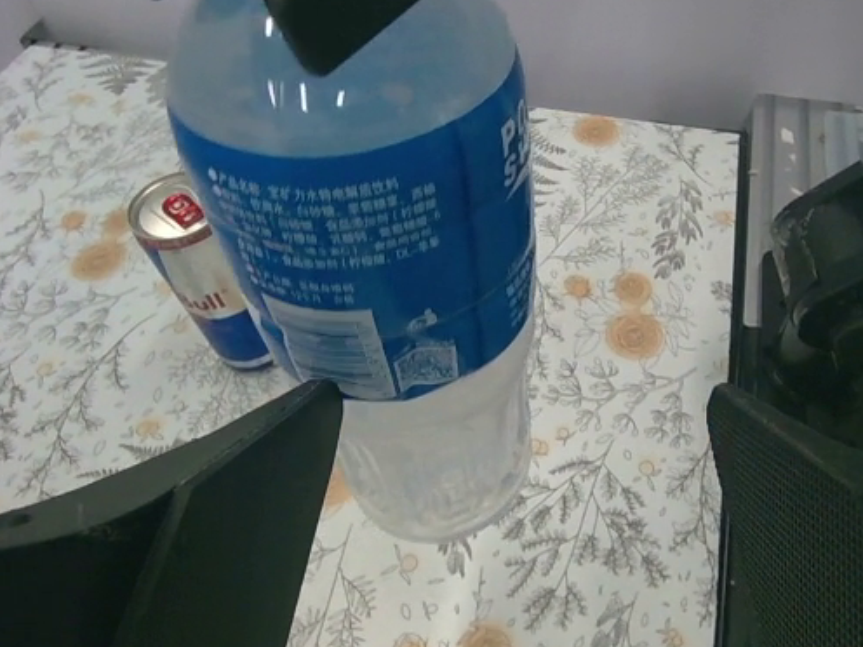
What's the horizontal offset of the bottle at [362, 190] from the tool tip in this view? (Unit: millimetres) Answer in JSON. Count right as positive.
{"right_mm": -22}
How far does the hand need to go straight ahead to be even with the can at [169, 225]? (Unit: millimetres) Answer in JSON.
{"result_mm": 177}
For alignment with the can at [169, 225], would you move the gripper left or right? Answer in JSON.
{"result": "left"}
